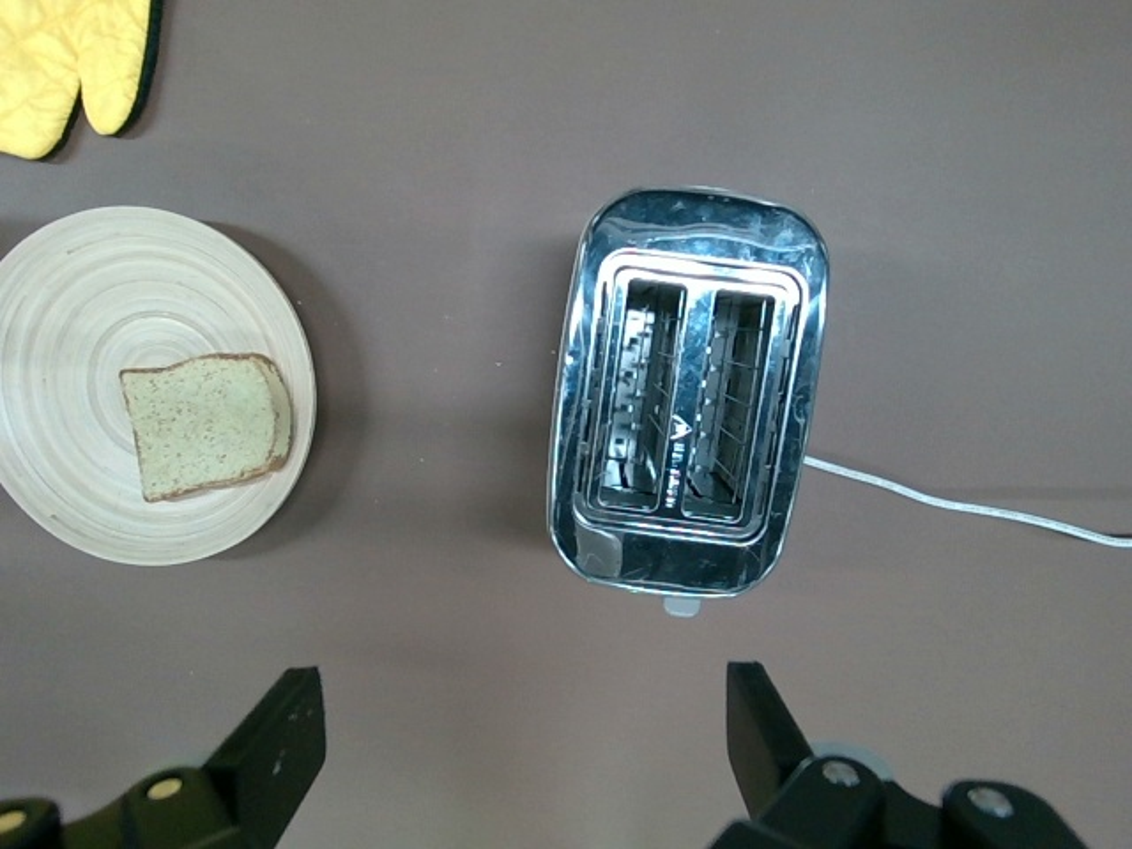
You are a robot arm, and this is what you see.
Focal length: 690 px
Prompt: If the left and right halves of the photo were swapped, would the plate at x=112, y=290 end up in the left half?
Response: no

Prompt: Which way must the camera pan, right or left, for the plate at x=112, y=290 to leave the frame without ever passing the middle?
Response: right

